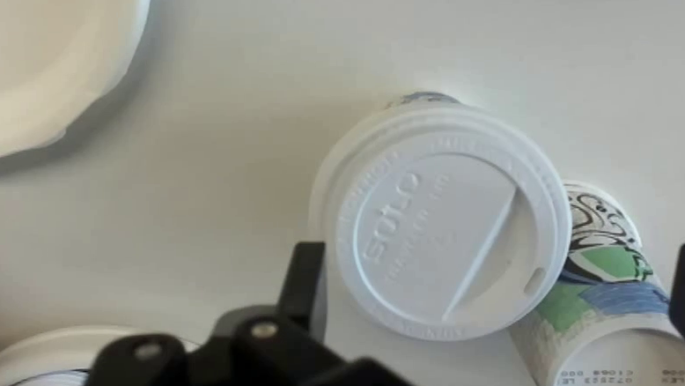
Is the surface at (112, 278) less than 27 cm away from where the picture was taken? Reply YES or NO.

NO.

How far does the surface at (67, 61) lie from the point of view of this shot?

33.1 cm.

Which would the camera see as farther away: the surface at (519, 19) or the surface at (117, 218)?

The surface at (117, 218).

